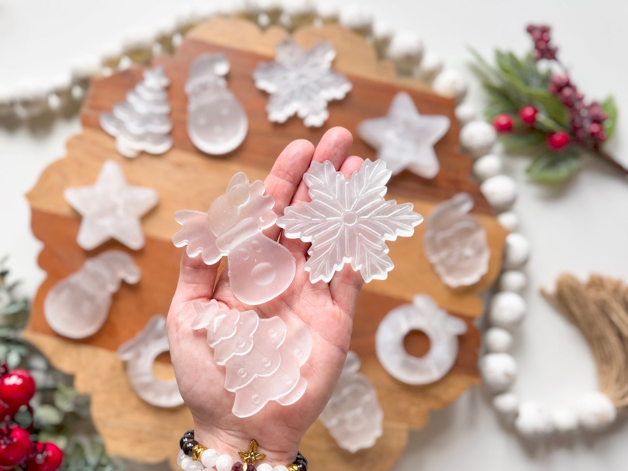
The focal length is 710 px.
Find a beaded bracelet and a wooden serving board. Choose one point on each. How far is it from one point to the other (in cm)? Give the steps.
Beaded bracelet: pixel (245, 463), depth ≈ 36.8 cm
Wooden serving board: pixel (198, 194), depth ≈ 47.4 cm
Gap in the image plane ≈ 15.4 cm
Depth gap = 47.4 − 36.8 = 10.6 cm
Distance = √(gap in the image plane² + depth gap²) = √(15.4² + 10.6²) = 18.7 cm
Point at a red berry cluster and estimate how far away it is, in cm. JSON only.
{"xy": [5, 433], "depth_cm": 40.6}
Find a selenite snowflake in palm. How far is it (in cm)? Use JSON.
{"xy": [348, 220], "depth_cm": 38.2}
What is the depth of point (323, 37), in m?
0.483
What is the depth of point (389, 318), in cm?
47.2
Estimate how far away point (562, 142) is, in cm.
49.6
